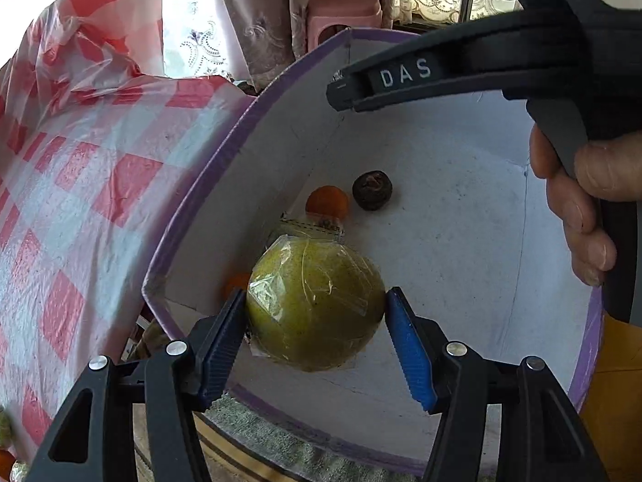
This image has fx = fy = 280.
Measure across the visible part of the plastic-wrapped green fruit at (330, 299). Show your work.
Actual size ≈ 5.6 cm
Opposite edges: (246, 290), (385, 305)
Size in pixels = √((385 - 246)² + (305 - 290)²) = 140 px
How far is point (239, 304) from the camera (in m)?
0.106
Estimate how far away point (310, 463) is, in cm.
9.8
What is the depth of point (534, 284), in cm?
20.8
